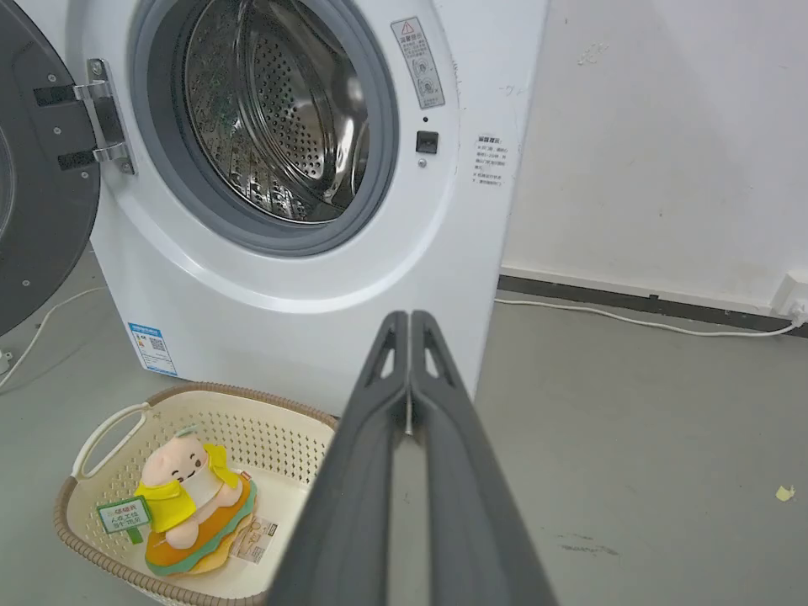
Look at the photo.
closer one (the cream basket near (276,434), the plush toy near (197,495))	plush toy
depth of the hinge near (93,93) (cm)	47.9
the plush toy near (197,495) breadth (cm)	13.0
